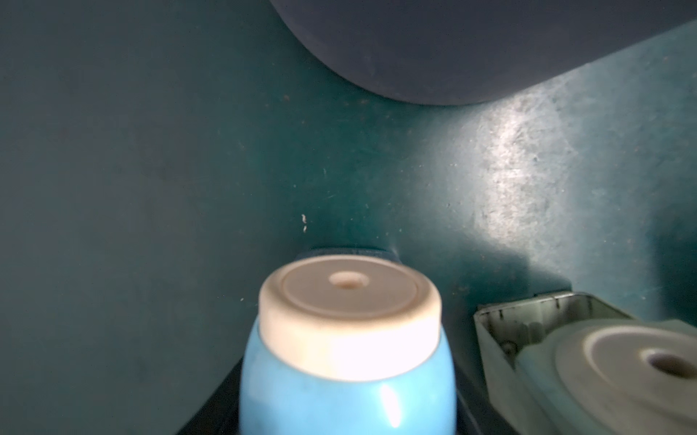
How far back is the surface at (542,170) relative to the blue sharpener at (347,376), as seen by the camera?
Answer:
0.064 metres
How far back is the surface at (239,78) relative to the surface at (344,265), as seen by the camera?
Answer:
0.035 metres
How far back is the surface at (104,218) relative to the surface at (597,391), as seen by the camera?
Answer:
0.073 metres
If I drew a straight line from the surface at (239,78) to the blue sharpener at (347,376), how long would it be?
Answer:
0.129 metres
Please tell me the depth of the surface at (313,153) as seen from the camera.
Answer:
0.124 metres
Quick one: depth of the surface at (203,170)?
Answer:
0.128 metres
